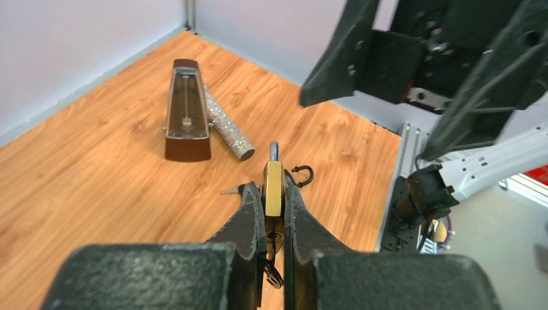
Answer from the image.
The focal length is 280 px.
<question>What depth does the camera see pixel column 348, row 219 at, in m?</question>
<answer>0.583 m</answer>
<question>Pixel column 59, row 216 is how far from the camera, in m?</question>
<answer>0.460 m</answer>
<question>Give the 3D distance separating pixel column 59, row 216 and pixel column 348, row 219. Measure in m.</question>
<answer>0.526 m</answer>
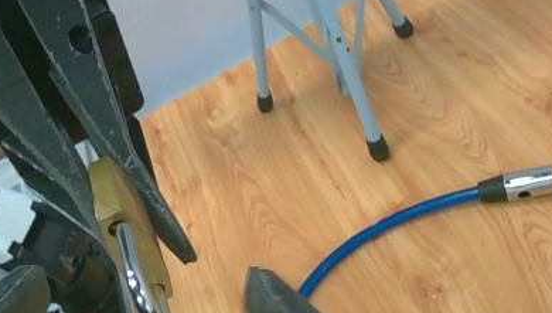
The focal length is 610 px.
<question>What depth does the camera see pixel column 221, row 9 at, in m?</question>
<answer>0.833 m</answer>
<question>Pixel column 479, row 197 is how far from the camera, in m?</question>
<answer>0.589 m</answer>
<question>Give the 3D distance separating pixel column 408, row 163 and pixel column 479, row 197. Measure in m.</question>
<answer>0.083 m</answer>
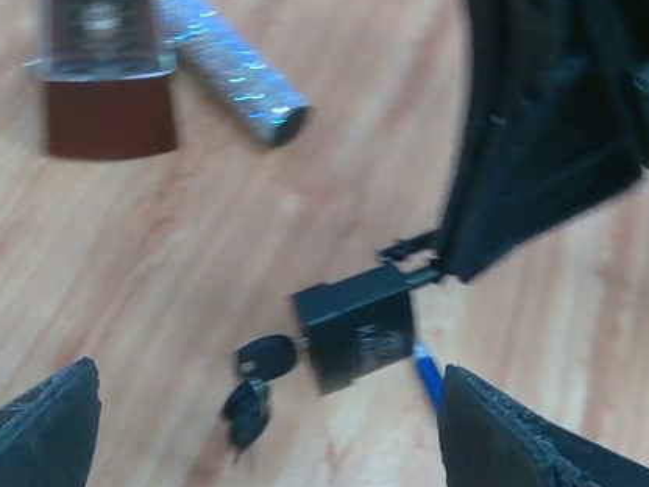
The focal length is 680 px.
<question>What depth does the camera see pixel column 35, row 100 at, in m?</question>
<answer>0.471 m</answer>
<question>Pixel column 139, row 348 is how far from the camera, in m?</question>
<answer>0.388 m</answer>
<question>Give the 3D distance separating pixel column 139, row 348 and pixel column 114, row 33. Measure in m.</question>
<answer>0.185 m</answer>
